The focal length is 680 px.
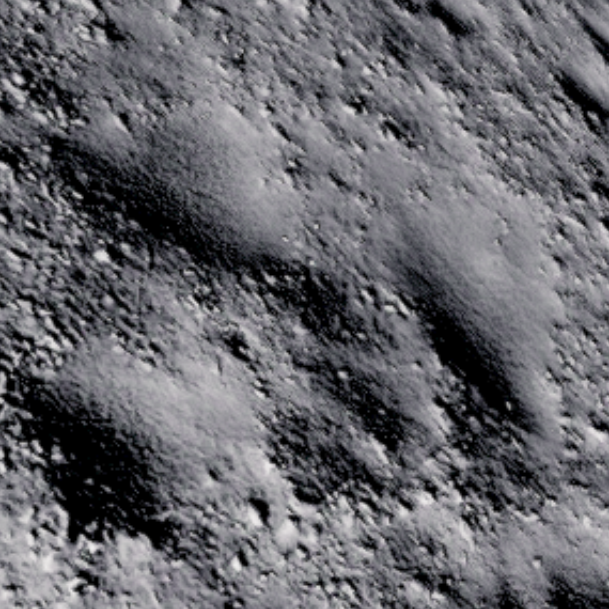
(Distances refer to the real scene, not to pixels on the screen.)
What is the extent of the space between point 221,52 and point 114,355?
6.18 feet

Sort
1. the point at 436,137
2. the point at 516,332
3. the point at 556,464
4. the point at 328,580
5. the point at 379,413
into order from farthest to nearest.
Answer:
the point at 436,137 > the point at 516,332 > the point at 556,464 > the point at 379,413 > the point at 328,580

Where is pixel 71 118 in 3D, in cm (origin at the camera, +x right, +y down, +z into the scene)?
(-96, -78, 319)

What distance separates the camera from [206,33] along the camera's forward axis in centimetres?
384

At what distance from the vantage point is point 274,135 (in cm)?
371

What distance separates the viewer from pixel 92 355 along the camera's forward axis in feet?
8.90

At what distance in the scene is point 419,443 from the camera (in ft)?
10.4

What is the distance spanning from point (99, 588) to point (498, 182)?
335cm

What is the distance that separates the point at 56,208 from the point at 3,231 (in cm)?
23

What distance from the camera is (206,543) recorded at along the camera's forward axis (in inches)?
99.9

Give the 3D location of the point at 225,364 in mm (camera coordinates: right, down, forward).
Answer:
(-306, 258, 2930)

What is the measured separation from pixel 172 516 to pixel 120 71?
208 cm

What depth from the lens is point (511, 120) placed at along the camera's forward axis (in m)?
4.83

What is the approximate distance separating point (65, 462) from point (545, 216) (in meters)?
3.36

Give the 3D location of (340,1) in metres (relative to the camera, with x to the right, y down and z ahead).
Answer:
(0.27, -1.94, 4.56)

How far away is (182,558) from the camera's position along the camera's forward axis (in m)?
2.48

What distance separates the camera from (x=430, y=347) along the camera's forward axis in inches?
137

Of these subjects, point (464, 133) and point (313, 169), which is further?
point (464, 133)

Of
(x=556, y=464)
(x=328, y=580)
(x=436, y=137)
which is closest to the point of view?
(x=328, y=580)

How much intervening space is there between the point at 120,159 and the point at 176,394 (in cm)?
111

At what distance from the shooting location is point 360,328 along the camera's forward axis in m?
3.34

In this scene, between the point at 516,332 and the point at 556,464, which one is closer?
the point at 556,464
